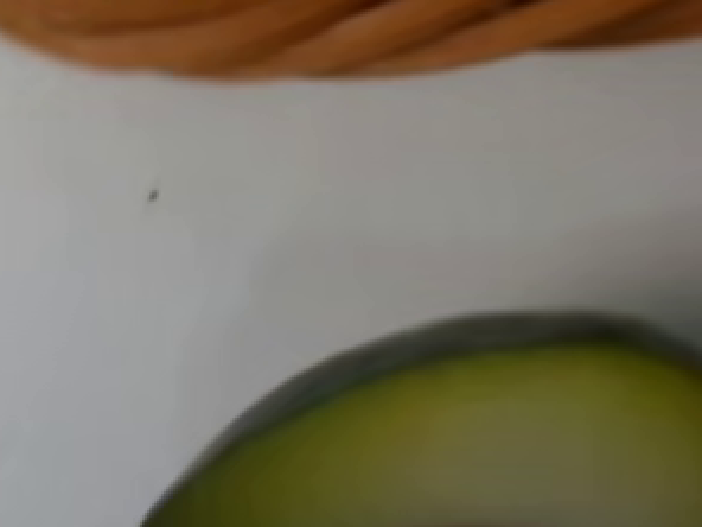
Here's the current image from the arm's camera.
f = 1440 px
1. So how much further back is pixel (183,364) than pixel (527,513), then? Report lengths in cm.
3.9
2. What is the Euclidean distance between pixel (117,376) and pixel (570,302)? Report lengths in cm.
5.3
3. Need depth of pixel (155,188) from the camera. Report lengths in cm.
16.5
